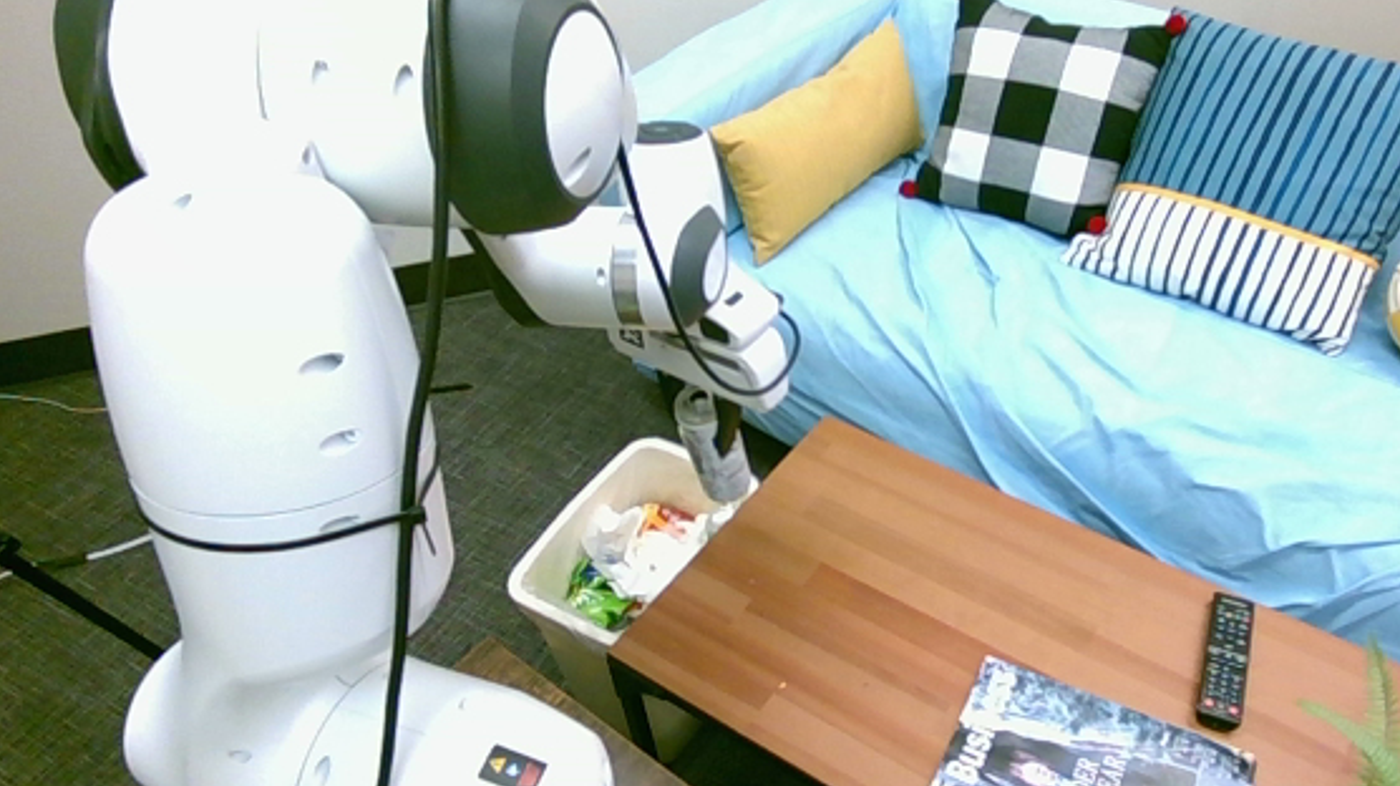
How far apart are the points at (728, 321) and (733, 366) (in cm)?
6.1
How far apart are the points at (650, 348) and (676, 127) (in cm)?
23.7
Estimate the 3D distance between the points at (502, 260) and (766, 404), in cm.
28.6
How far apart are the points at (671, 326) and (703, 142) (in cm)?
15.6
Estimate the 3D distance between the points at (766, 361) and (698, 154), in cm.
19.1
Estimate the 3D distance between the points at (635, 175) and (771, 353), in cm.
20.1
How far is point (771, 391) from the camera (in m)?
0.921
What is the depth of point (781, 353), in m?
0.916
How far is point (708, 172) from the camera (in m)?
0.817
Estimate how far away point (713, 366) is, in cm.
94.0
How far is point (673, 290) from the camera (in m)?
0.761
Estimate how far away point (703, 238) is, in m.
0.773
